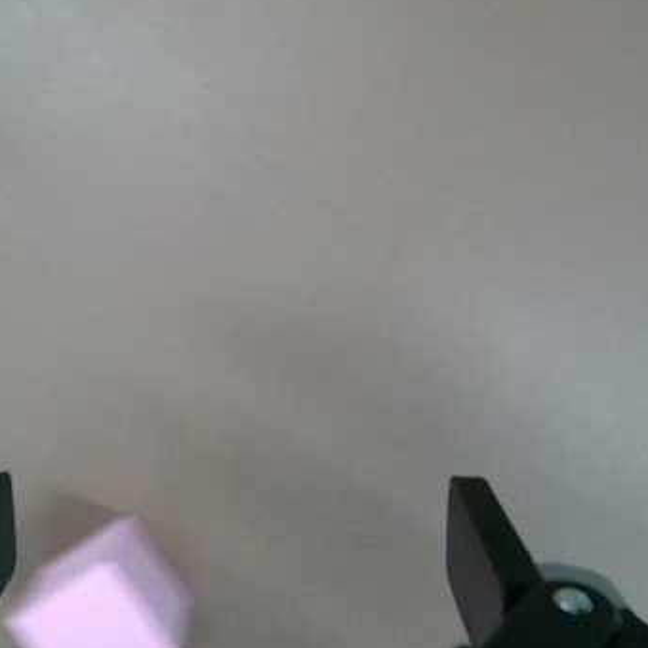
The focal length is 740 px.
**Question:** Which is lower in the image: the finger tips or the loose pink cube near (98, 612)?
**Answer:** The loose pink cube near (98, 612)

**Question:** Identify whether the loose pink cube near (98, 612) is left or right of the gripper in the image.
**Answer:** Left

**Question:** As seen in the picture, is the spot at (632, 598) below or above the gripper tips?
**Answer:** Below

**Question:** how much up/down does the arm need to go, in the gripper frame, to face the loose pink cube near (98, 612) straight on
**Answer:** 153 millimeters down

